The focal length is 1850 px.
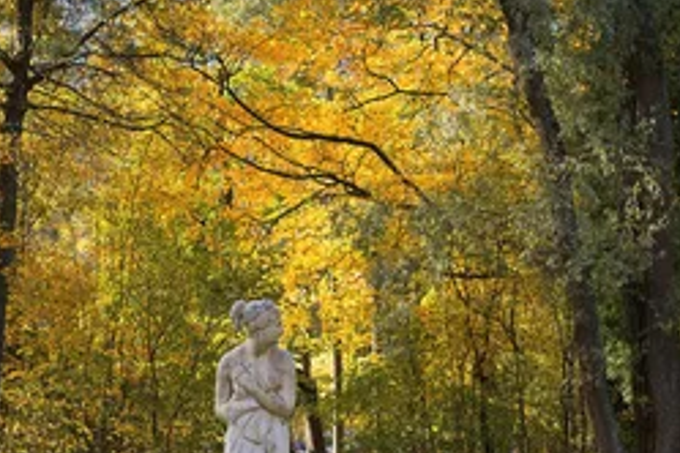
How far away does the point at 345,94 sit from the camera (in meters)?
27.3

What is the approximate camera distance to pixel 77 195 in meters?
33.5

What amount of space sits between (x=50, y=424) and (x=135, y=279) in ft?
10.4

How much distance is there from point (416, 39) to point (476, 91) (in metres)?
2.50

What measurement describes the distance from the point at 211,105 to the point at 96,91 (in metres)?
1.96

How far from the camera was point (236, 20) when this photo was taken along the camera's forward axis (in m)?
23.3

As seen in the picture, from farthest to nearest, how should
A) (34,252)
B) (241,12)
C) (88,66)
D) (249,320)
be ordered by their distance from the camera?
(34,252), (88,66), (241,12), (249,320)

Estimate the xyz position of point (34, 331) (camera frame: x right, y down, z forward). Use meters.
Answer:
(-5.44, 1.86, 32.58)

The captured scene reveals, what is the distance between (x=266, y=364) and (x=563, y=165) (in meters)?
13.3

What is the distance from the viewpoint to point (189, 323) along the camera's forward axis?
116ft

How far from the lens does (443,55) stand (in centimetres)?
2731

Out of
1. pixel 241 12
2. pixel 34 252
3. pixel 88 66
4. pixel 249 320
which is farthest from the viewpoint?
pixel 34 252

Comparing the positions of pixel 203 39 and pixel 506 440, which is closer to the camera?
pixel 203 39

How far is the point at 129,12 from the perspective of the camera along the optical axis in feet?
88.5

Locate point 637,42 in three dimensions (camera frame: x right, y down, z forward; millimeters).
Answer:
(3690, -2279, 23308)

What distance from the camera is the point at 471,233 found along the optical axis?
23637 millimetres

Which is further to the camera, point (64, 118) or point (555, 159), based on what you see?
point (64, 118)

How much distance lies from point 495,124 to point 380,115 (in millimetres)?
3115

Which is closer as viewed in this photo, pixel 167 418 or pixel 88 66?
pixel 88 66

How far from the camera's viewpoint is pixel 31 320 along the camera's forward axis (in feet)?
103

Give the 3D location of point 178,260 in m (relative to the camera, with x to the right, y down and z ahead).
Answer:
(-3.05, 0.64, 34.92)

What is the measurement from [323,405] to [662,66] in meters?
15.3

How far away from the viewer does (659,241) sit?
24.0 metres
